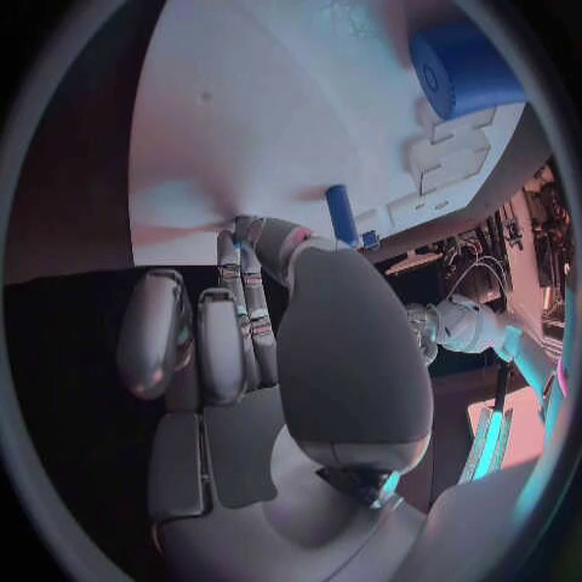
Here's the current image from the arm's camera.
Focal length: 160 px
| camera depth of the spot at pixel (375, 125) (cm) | 7.0 |
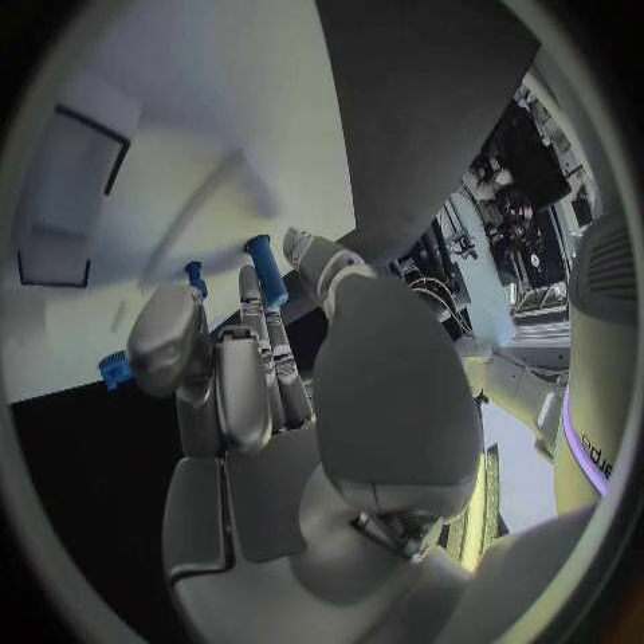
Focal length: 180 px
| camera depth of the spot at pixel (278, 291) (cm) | 12.9 |
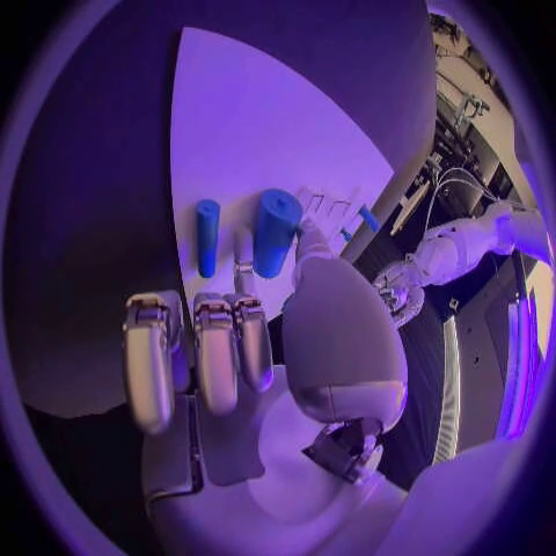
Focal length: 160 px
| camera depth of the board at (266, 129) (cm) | 8.1 |
